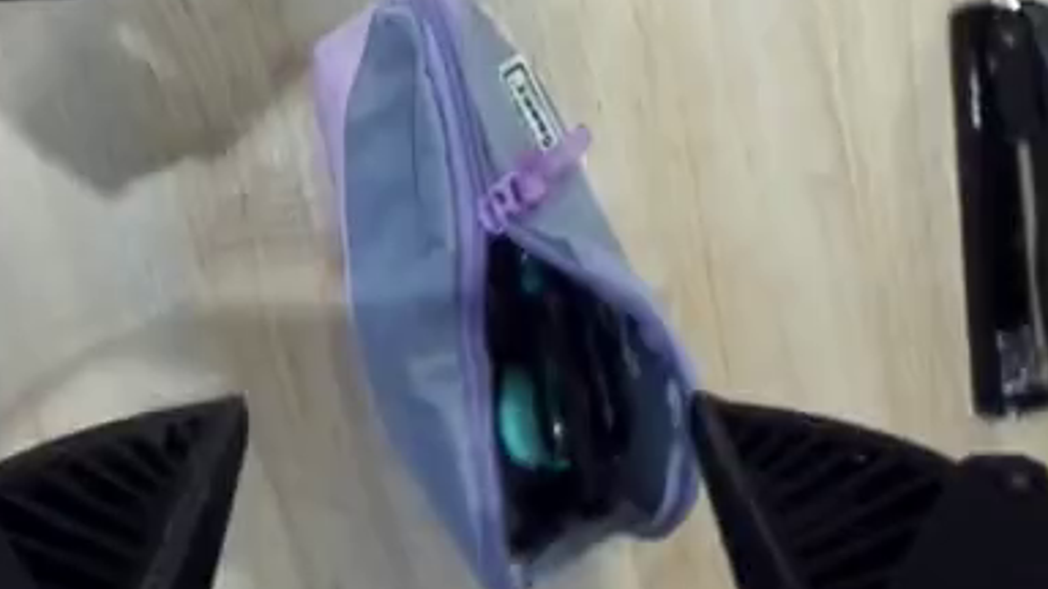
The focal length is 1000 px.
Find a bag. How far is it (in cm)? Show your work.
Location: (528, 361)
Edges: (367, 11), (599, 537)
Span in pixels = √((599 - 367)² + (537 - 11)²) = 575 px
Real span ≈ 21.1 cm
Depth = focal length × real span / span in pixels = 1000 × 21.1 / 575 = 36.7 cm
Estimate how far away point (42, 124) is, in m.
0.367
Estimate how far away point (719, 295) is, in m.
0.425
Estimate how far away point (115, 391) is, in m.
0.380
